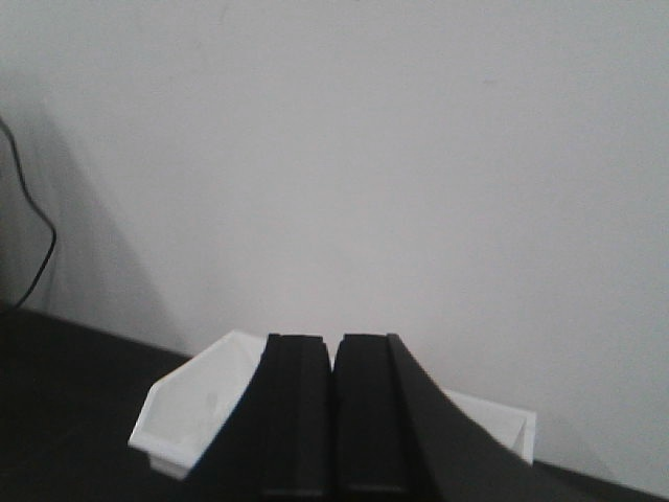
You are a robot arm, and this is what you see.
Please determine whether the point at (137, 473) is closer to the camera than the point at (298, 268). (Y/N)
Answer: Y
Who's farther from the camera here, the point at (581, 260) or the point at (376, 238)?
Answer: the point at (376, 238)
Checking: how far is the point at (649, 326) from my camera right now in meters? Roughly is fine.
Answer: Close to 0.65 m.
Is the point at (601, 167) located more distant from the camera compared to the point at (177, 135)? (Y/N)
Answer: N
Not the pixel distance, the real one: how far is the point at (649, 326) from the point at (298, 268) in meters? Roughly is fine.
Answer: 0.49 m
